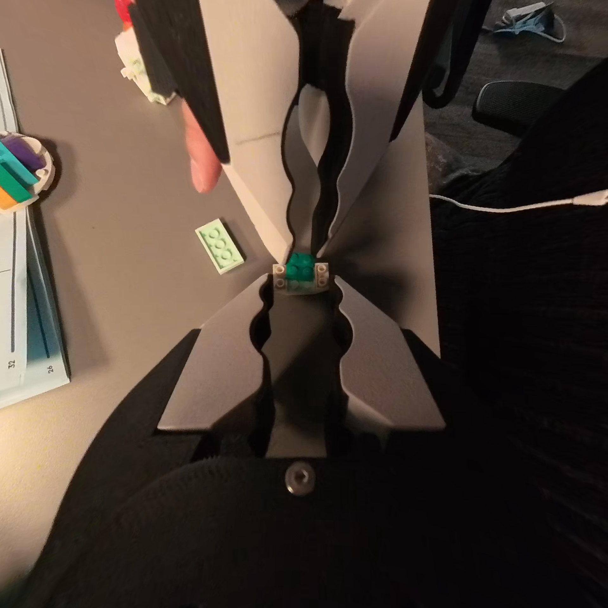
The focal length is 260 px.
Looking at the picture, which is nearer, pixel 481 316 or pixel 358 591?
pixel 358 591

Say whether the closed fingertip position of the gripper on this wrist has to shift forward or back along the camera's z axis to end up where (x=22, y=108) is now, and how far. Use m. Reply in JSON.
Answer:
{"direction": "forward", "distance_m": 0.023}

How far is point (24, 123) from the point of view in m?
0.17

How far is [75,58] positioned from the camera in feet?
0.61

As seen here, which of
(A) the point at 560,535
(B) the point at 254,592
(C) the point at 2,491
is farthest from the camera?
(C) the point at 2,491

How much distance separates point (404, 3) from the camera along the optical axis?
73 millimetres

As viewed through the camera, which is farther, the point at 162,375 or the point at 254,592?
the point at 162,375

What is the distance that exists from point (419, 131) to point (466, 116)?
149.5 cm

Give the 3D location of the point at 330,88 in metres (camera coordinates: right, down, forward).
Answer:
(0.009, -0.076, 0.090)

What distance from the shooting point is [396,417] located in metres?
0.07

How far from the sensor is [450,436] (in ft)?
0.20

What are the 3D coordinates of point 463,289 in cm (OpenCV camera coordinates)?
(9.6, -0.9, 15.4)

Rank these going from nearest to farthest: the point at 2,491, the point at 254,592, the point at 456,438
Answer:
the point at 254,592
the point at 456,438
the point at 2,491

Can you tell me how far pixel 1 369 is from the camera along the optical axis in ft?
0.39

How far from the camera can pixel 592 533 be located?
0.09 meters

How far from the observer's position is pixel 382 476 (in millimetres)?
50

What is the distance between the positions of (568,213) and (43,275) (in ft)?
0.89

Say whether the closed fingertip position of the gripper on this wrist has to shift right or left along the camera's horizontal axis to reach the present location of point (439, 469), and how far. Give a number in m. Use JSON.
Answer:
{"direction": "right", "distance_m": 0.029}

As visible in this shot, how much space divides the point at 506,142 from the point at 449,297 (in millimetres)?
1570

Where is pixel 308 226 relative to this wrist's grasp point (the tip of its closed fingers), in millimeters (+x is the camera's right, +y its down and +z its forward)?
(3, -35, 12)

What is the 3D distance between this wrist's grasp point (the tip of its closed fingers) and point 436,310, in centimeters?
8.3

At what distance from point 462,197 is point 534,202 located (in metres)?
0.14

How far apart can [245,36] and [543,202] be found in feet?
0.50

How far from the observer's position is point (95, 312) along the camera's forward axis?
0.473 ft

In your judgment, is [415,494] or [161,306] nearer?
[415,494]

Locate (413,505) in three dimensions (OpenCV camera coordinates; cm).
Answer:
(2.0, 3.7, 4.7)

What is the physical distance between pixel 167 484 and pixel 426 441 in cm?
5.7
